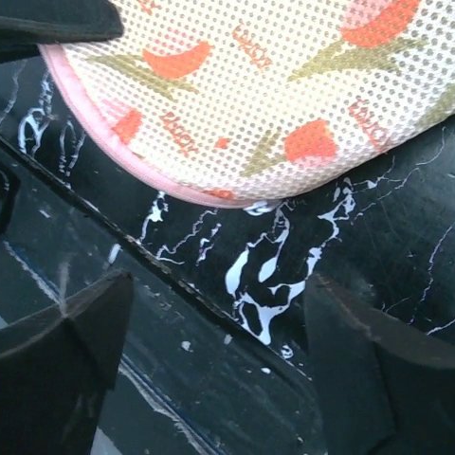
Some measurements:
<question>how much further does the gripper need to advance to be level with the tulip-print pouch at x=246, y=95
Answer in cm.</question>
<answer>6.3</answer>
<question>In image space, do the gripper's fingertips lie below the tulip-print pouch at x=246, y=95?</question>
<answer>yes</answer>
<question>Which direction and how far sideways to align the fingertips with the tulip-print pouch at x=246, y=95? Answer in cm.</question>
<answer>1.2 right</answer>
